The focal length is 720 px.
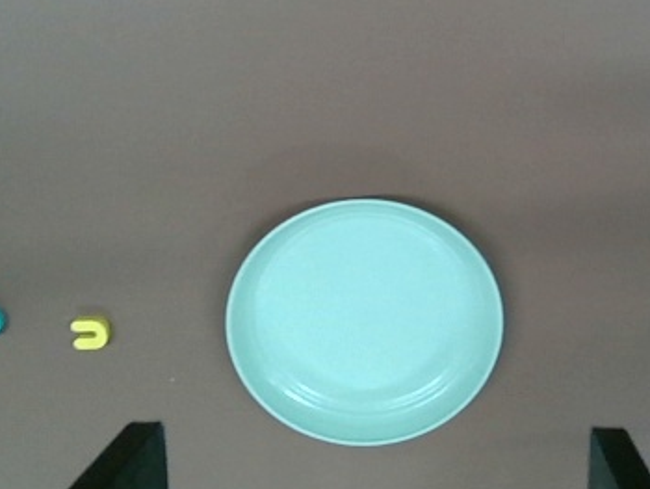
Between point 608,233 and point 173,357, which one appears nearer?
point 608,233

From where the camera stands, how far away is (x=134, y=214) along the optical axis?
0.533 meters

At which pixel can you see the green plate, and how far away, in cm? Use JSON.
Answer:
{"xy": [366, 318], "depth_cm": 54.5}

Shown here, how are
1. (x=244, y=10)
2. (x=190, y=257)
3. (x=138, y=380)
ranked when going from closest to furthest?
(x=244, y=10) < (x=190, y=257) < (x=138, y=380)

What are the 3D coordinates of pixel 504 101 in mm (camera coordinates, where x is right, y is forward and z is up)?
(124, 479, 99)

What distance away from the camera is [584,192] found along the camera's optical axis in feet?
1.636

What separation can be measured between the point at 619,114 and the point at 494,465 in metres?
0.303

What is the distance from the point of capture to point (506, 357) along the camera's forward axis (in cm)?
55.3

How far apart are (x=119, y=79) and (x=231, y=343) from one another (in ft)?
0.649

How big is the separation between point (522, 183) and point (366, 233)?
11.7cm

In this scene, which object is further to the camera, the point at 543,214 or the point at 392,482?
the point at 392,482

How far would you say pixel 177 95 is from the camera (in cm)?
49.8

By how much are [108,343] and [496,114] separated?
33.4cm

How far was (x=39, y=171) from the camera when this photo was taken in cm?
52.7

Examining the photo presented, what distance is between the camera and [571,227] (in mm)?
509

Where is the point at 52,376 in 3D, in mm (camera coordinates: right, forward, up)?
(-203, 589, -98)

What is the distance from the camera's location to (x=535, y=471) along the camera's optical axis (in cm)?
59.1

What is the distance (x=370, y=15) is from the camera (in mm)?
466
